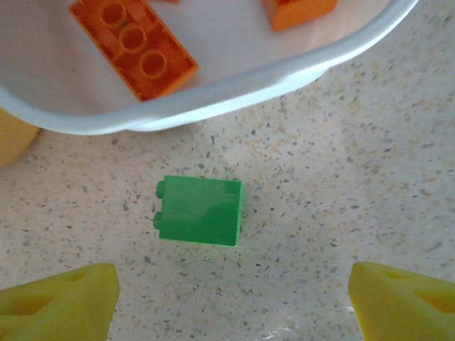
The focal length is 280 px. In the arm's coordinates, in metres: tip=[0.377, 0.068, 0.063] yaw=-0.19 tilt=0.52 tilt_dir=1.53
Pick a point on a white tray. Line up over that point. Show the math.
White tray: pixel (284, 74)
Going straight down, the gripper lands at: (241, 245)
Offset right in the picture: about 0.017 m
Offset up in the picture: about 0.064 m
Picture right, in the arm's axes = (cos(yaw), sin(yaw)) = (cos(-0.19), sin(-0.19)) = (0.982, -0.189)
Picture up, in the arm's axes = (-sin(yaw), cos(yaw)) = (0.189, 0.982)
Move = offset right * picture right + offset up * picture up = 0.017 * (0.982, -0.189) + 0.064 * (0.189, 0.982) = (0.029, 0.060) m
New position = tip + move = (0.377, 0.068) + (0.029, 0.060) = (0.406, 0.128) m
Length of the move = sqrt(0.029^2 + 0.060^2) = 0.067 m
Lined up already (within 0.02 m)? 0.067 >= 0.02, so no
